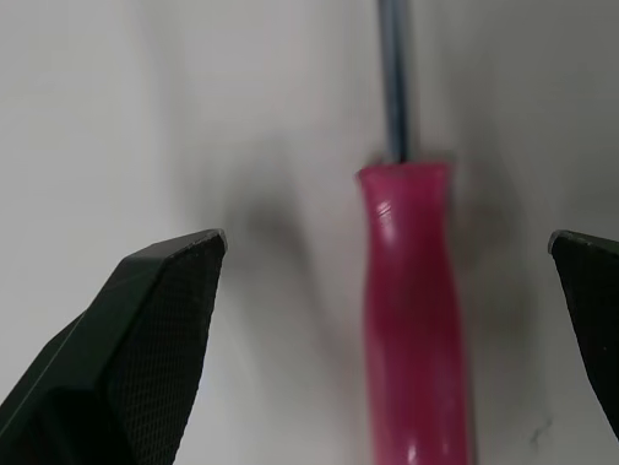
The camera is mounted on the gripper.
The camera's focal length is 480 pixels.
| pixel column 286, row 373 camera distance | 0.103 meters |
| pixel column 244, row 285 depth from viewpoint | 0.102 meters |
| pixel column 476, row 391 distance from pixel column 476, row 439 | 0.010 meters |
